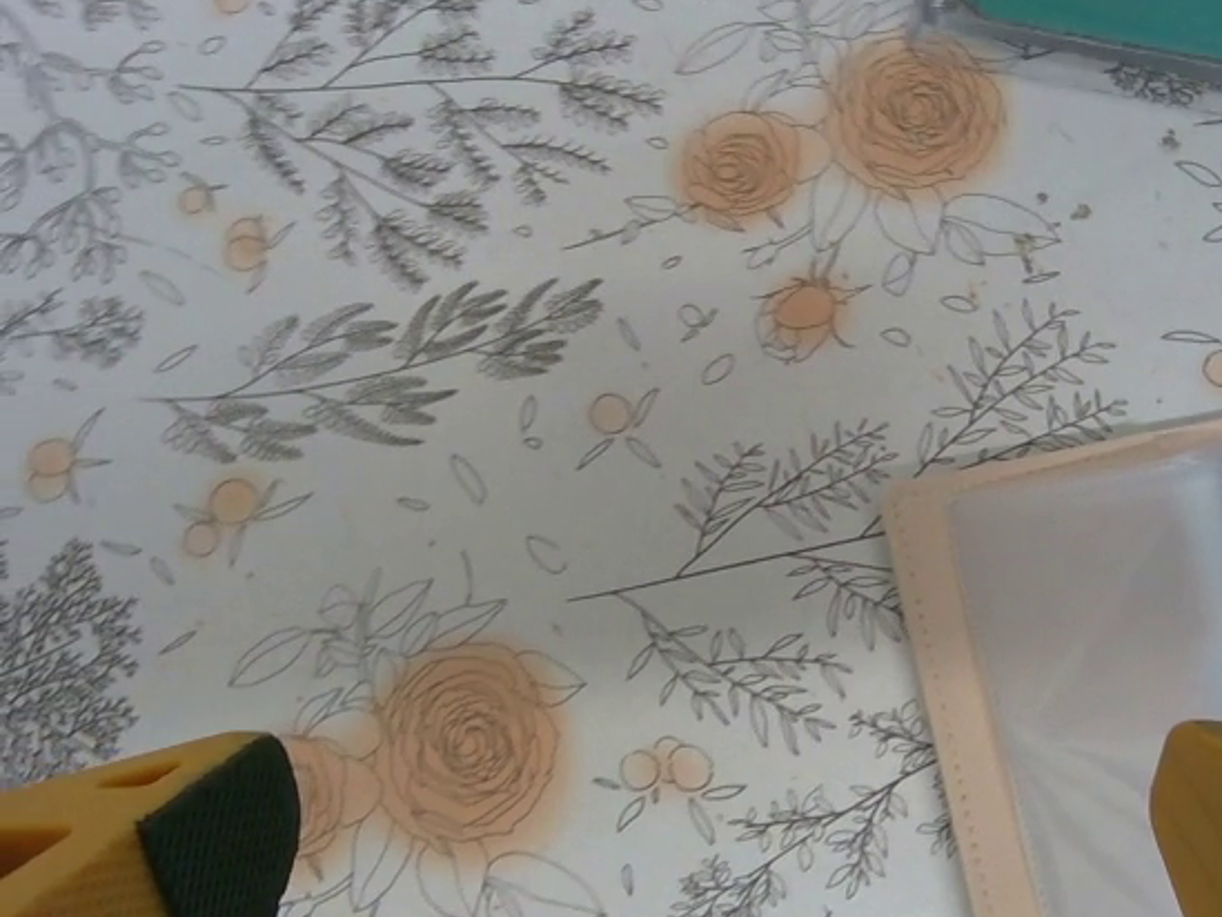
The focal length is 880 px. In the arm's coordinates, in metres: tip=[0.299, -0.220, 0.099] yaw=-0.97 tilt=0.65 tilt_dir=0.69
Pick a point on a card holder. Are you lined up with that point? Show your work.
Card holder: pixel (1158, 668)
Going straight down, the gripper lands at: (753, 701)
Gap right in the image ≈ 0.082 m
Gap up in the image ≈ 0.005 m
Image right, in the arm's axes = (cos(yaw), sin(yaw)) = (cos(-0.97), sin(-0.97)) = (0.565, -0.825)
Image up, in the arm's axes = (-sin(yaw), cos(yaw)) = (0.825, 0.565)
Move = gap right × image right + gap up × image up = 0.082 × (0.565, -0.825) + 0.005 × (0.825, 0.565) = (0.050, -0.065) m
Target = tip + move = (0.299, -0.220) + (0.050, -0.065) = (0.349, -0.285) m
Distance to move = √(0.050² + (-0.065)²) = 0.082 m
Lined up (within 0.02 m)? 0.082 ≥ 0.02, so no
